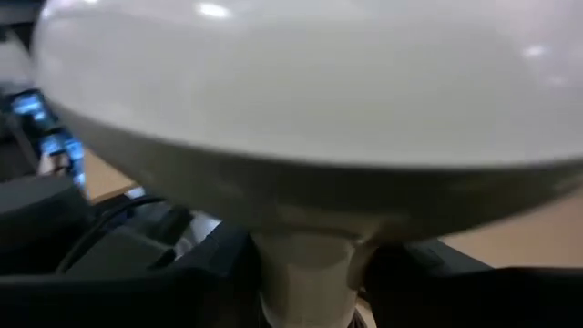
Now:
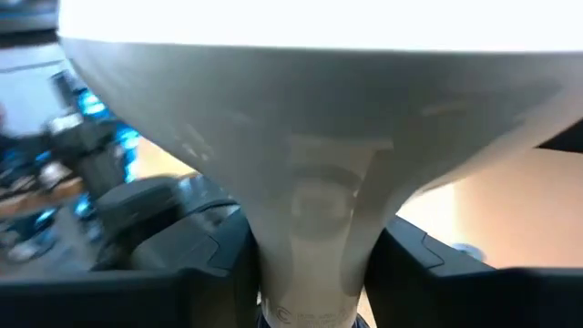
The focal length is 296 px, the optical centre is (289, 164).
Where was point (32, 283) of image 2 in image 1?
on the gripper
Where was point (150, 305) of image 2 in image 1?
on the gripper
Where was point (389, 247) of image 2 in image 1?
on the gripper
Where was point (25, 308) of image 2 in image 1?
on the gripper
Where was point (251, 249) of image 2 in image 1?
on the gripper
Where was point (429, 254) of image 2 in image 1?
on the gripper
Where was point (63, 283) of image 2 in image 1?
on the gripper
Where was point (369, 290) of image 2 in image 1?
on the gripper
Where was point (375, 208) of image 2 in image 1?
on the gripper
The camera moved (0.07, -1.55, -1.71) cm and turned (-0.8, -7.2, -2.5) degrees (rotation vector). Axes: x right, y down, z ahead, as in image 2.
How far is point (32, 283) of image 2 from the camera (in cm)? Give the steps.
Same point in image 1: it moves with the camera, so can't triangulate
Estimated depth: about 3.4 cm
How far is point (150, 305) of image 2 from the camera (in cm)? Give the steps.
Same point in image 1: it moves with the camera, so can't triangulate
Estimated depth: about 3.5 cm
